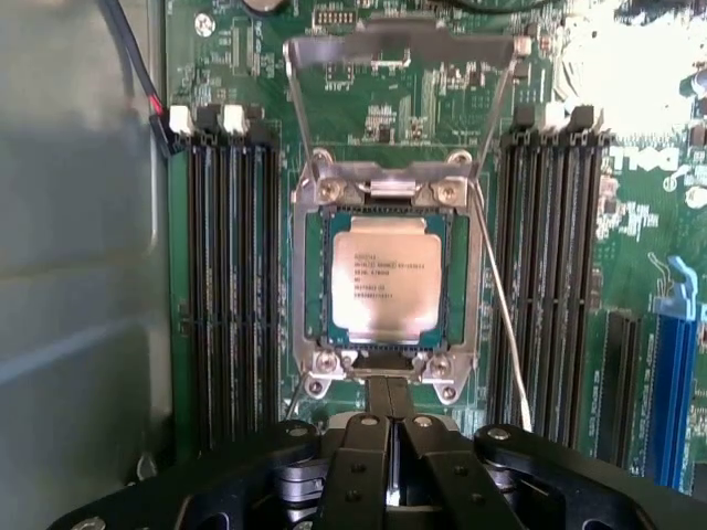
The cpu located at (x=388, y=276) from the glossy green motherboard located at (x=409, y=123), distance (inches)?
~2.4 inches

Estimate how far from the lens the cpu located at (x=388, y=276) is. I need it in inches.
The cpu located at (x=388, y=276) sits about 6.8 inches away.

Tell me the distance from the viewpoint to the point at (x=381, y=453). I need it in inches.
Approximately 3.7 inches.

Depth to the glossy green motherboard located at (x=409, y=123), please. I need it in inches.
About 6.8 inches.

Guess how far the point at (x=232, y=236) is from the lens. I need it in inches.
Roughly 7.1 inches.

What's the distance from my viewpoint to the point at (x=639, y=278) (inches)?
Looks like 6.9 inches.

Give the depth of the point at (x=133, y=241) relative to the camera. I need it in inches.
I'd estimate 6.4 inches.

